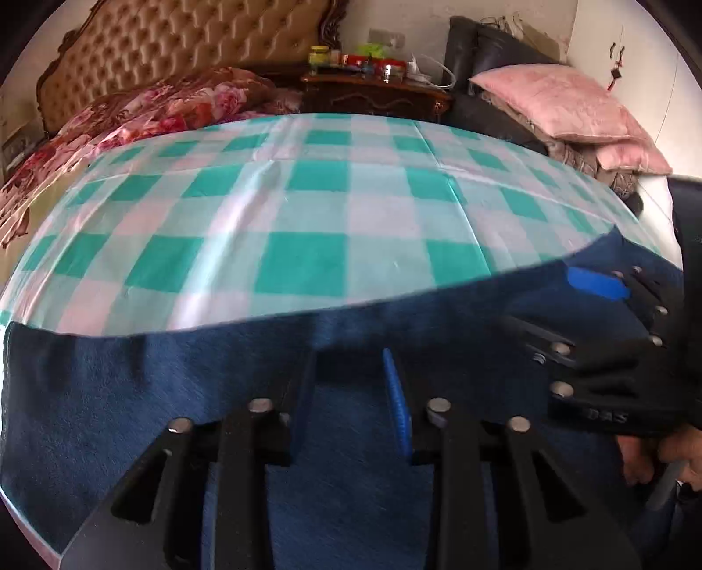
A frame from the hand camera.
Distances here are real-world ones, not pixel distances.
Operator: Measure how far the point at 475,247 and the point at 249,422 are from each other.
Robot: about 19.5 cm
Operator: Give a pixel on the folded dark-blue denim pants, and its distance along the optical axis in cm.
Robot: 175,394, 10.5 cm
